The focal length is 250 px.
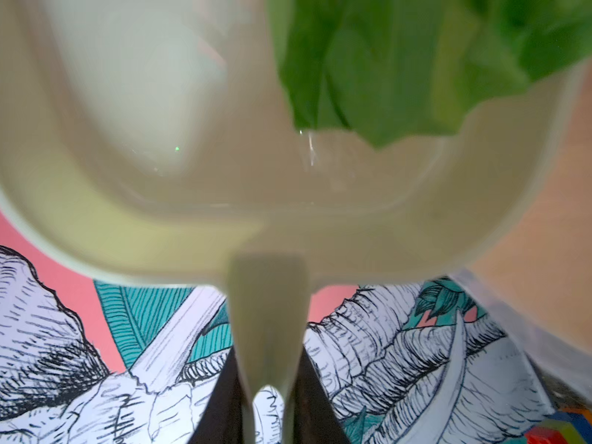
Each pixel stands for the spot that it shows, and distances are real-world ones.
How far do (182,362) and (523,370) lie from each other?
52.7 centimetres

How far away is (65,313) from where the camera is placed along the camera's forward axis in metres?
0.31

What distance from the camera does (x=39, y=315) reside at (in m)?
0.30

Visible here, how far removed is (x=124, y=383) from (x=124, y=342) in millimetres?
48

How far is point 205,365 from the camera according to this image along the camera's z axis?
338mm

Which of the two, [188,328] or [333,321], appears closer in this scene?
[188,328]

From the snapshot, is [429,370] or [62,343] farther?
[429,370]

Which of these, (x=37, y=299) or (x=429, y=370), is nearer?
(x=37, y=299)

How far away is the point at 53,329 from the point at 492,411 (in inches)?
25.25

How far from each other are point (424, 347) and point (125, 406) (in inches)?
17.05

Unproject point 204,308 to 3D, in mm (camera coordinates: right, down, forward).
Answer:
(-134, 117, 352)

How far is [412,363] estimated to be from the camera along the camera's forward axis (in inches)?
15.98

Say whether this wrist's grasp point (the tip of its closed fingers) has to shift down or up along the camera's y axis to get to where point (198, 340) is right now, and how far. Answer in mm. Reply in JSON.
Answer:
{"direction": "down", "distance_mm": 108}

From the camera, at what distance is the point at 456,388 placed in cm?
41.4

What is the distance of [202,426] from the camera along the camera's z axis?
0.06 meters

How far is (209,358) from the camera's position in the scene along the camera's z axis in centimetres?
34.1

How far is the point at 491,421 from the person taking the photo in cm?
41.6

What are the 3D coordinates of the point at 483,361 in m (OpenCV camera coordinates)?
(0.289, 0.204, 0.433)

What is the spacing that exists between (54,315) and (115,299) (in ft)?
0.26

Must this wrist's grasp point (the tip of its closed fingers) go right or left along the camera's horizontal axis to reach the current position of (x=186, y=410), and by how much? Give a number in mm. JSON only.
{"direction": "left", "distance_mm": 135}

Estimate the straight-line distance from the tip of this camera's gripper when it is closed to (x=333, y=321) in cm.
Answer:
31.7

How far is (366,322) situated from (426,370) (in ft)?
0.36

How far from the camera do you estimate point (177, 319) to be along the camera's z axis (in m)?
0.34

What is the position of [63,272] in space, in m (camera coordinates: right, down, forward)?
(-0.331, 0.068, 0.319)

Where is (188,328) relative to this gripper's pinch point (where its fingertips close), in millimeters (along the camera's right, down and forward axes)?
(-141, 93, 247)
